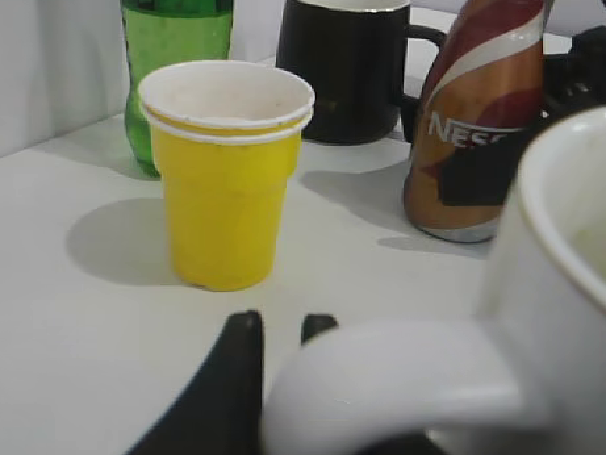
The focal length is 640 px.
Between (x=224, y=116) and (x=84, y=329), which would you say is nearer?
(x=84, y=329)

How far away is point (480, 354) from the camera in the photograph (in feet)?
0.25

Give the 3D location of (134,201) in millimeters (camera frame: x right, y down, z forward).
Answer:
(-88, -13, 334)

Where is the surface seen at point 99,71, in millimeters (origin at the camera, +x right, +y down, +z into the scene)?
(-129, -99, 400)

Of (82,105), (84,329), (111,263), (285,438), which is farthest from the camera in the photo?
(82,105)

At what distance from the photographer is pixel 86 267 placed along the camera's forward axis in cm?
28.3

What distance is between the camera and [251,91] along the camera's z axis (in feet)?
0.94

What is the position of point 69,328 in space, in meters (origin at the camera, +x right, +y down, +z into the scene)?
(-0.091, 0.039, 0.251)

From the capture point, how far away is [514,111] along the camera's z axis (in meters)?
0.29

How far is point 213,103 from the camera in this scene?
28.8cm

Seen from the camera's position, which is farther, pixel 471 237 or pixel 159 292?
pixel 471 237

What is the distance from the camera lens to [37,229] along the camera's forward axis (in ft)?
1.00

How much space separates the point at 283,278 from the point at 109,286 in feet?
0.25

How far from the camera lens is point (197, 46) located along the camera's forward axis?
0.32m

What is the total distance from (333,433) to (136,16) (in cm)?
28.4

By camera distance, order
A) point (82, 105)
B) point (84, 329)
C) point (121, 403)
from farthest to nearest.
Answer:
point (82, 105)
point (84, 329)
point (121, 403)

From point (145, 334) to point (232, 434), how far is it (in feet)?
0.59

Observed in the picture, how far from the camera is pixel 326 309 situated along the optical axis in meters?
0.28

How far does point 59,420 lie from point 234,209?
0.10 metres

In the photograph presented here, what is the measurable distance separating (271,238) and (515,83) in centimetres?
12.7

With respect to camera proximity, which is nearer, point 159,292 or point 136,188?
point 159,292

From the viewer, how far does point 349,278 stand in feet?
0.97

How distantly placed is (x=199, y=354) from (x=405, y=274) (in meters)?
0.11
